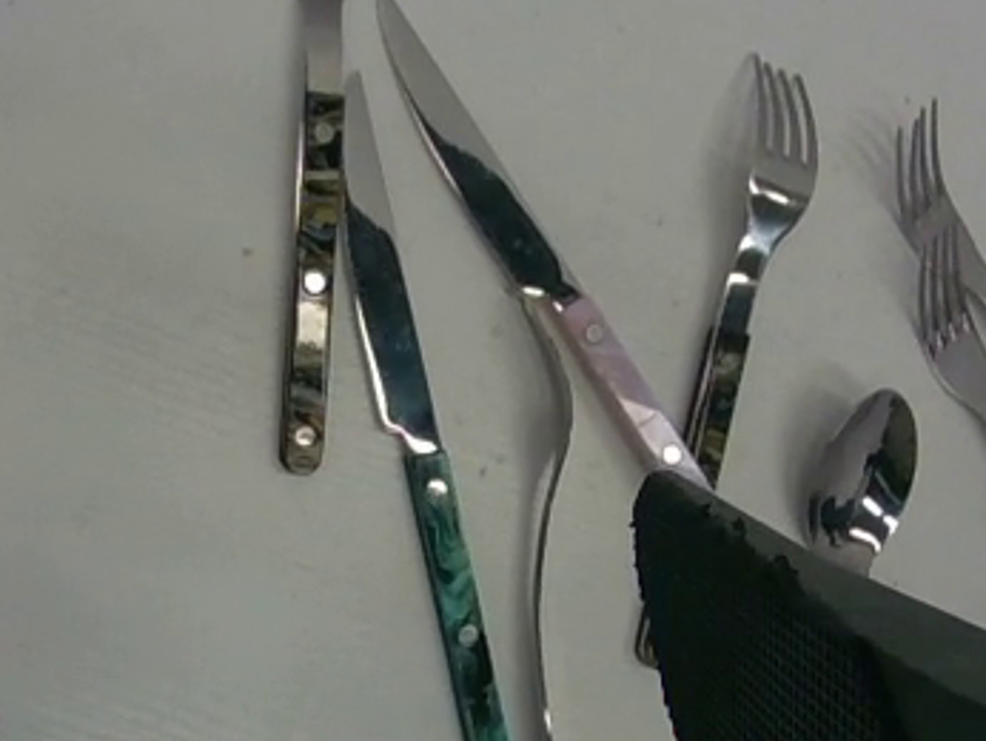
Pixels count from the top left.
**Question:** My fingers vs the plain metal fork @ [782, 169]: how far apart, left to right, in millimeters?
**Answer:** right: 154 mm

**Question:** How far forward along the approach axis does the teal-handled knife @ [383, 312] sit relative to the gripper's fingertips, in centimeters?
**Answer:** about 16.3 cm

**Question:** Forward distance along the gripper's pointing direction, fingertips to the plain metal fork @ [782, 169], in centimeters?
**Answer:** about 21.5 cm

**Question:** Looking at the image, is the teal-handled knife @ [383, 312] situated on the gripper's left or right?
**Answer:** right

